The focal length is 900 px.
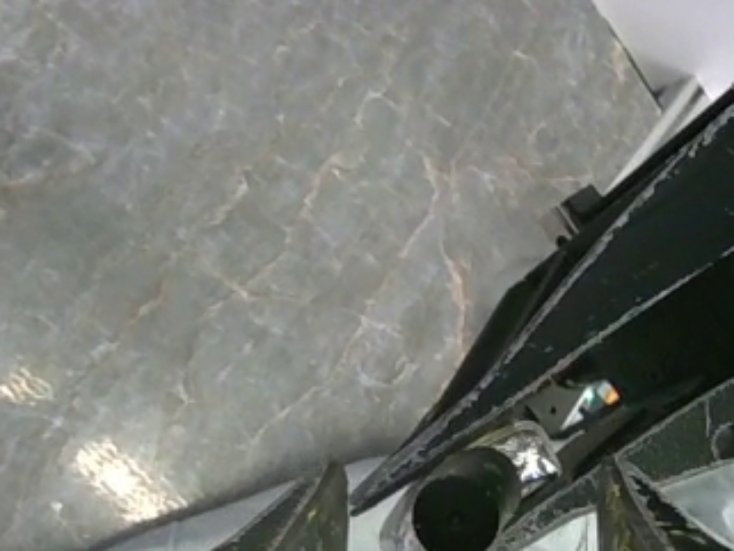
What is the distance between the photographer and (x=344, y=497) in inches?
5.15

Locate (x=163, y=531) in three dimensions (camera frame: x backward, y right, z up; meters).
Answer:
(-0.441, -0.098, -0.125)

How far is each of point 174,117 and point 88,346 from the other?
138mm

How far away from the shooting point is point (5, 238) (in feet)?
1.52

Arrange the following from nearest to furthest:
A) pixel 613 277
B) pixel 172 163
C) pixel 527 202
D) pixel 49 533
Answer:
pixel 613 277
pixel 49 533
pixel 172 163
pixel 527 202

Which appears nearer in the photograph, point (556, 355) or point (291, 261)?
point (556, 355)

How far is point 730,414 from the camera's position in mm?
172

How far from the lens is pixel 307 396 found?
0.53 m

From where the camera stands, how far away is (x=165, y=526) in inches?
17.64

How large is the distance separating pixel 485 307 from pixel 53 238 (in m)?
0.28

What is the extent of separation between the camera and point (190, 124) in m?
0.53

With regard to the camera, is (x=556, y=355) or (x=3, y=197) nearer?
(x=556, y=355)

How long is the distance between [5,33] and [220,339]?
0.19 metres

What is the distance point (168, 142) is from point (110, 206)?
0.05 metres

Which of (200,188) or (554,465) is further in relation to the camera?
(200,188)

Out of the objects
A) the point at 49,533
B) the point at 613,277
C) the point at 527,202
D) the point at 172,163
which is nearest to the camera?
the point at 613,277

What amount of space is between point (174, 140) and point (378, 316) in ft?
0.52

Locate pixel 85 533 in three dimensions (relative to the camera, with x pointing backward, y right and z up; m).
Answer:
(-0.452, -0.138, -0.129)

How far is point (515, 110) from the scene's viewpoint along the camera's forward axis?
2.197 feet

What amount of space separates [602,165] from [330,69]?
24.6 centimetres

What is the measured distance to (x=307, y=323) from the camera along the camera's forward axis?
0.54m

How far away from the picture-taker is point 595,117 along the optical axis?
2.353ft

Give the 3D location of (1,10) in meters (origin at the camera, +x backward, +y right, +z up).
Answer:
(-0.488, -0.181, 0.131)
